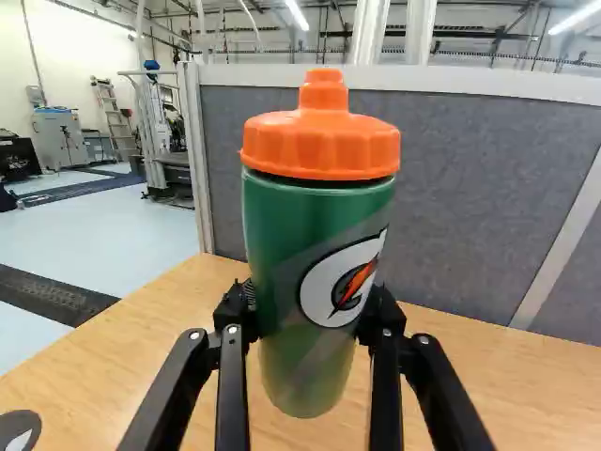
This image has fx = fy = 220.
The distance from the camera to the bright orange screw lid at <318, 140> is 69 millimetres.
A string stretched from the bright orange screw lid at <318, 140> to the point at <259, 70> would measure 531 millimetres.
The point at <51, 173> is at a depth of 3821 millimetres.
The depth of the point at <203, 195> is 629 millimetres.
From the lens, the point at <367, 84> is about 437 millimetres away.
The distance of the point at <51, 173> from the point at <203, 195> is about 5407 millimetres.
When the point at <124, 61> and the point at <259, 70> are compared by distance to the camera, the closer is the point at <259, 70>.
